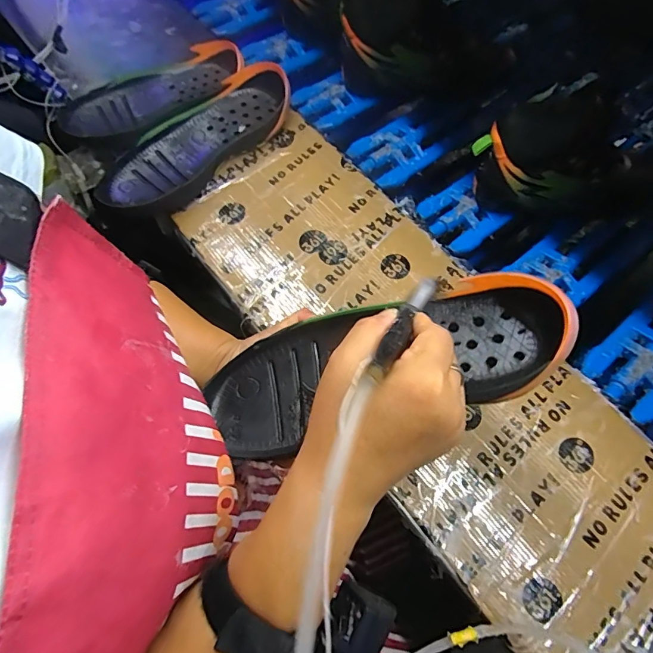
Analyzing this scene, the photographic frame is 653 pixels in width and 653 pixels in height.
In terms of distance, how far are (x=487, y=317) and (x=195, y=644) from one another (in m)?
0.276

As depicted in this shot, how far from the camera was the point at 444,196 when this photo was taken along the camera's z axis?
2.039 feet

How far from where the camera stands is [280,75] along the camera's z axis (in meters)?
0.585

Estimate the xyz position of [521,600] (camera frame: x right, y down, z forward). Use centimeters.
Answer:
(17.0, 23.9, 38.4)

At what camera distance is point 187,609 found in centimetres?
23.6

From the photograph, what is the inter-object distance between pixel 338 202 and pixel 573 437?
0.377 metres

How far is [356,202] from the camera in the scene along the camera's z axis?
0.563 metres

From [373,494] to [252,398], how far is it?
166mm

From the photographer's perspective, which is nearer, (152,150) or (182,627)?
(182,627)

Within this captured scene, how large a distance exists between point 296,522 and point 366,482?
0.040m

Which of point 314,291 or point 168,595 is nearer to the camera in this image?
point 168,595

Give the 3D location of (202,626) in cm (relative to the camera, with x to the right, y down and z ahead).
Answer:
(-6.4, 15.4, 22.6)

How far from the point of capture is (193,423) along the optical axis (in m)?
0.267

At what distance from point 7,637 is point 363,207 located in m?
0.508

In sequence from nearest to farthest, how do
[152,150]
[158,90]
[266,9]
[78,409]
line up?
[78,409]
[152,150]
[158,90]
[266,9]

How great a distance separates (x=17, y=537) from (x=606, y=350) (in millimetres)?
580

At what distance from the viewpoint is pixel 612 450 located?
437mm

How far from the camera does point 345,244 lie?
1.772 feet

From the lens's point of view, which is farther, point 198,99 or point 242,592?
point 198,99

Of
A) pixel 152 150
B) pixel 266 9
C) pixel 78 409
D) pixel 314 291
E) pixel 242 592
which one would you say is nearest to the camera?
pixel 78 409

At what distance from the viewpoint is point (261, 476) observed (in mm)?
435

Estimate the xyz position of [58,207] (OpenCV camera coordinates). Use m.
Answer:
(-0.146, -0.065, 0.239)

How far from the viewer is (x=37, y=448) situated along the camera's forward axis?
17.9 centimetres
